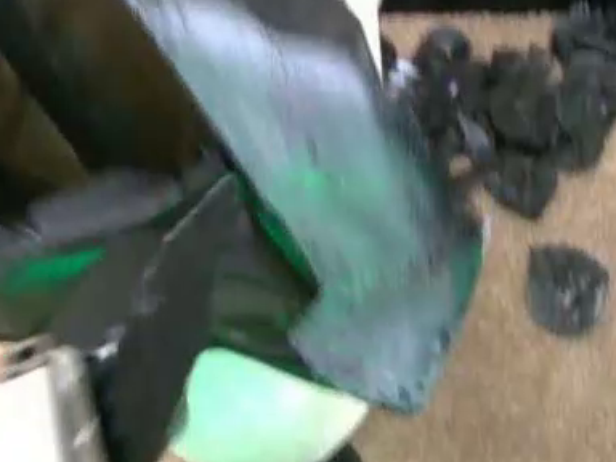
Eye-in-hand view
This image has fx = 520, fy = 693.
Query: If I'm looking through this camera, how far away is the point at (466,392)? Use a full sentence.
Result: The z-distance from the camera to the point at (466,392) is 0.390 metres.
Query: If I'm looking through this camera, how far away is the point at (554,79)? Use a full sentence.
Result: The z-distance from the camera to the point at (554,79) is 0.489 metres.
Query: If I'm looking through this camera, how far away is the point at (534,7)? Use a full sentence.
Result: The z-distance from the camera to the point at (534,7) is 0.530 metres.
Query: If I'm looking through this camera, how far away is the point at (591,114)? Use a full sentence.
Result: The z-distance from the camera to the point at (591,114) is 0.456 metres.
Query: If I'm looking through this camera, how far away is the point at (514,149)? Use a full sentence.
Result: The z-distance from the camera to the point at (514,149) is 0.464 metres.
